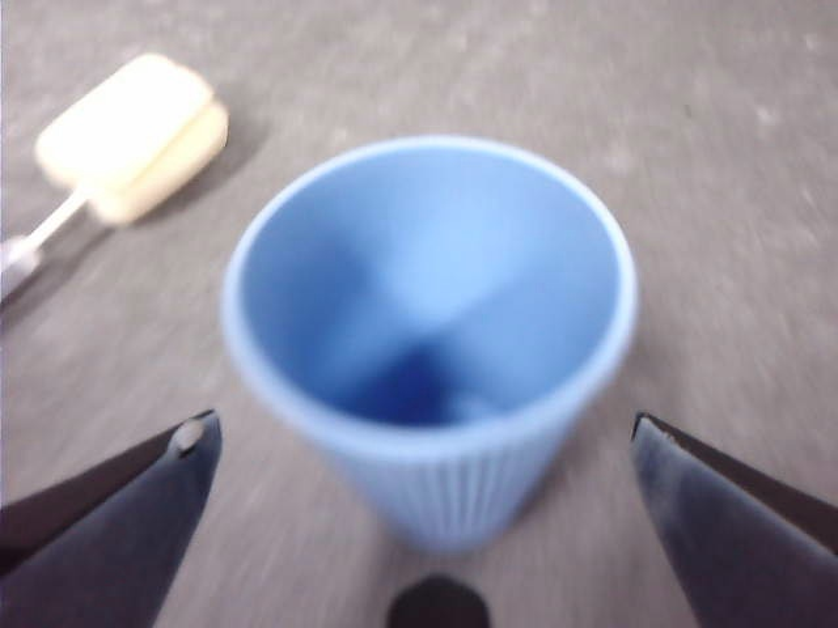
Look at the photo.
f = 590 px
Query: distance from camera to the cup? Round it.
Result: about 7 in
